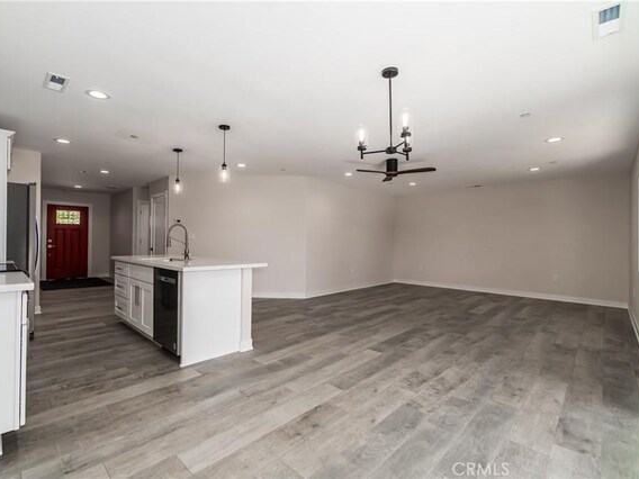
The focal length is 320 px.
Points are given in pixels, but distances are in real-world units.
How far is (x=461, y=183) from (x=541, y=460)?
6.03 metres

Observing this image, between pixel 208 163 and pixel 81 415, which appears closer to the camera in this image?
pixel 81 415

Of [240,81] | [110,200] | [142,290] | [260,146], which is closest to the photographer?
[240,81]

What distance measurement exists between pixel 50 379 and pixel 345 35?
337 cm

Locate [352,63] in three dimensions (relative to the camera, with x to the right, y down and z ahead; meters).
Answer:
(0.24, -1.26, 2.29)

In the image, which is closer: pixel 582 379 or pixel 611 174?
pixel 582 379

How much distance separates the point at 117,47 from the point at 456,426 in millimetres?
3313

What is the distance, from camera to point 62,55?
222 centimetres

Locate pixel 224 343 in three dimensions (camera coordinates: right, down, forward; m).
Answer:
(-0.95, 1.04, 3.19)

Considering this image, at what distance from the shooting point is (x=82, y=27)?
6.29 feet

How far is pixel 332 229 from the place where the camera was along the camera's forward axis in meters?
6.82

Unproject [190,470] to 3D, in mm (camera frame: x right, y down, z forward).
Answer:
(-644, 1152, 1585)

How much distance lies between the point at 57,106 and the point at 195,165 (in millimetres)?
2527

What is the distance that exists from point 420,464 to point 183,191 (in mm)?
6021

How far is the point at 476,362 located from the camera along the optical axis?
311 cm

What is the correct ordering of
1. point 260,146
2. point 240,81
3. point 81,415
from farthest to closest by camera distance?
point 260,146 → point 240,81 → point 81,415

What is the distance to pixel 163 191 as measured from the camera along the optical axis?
6.57 m

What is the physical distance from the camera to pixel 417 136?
3.88 metres

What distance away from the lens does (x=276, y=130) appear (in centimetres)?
372

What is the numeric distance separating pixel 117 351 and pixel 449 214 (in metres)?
7.22

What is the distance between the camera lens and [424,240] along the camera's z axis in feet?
27.3

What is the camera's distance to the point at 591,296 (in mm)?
6097

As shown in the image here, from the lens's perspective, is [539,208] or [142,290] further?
[539,208]
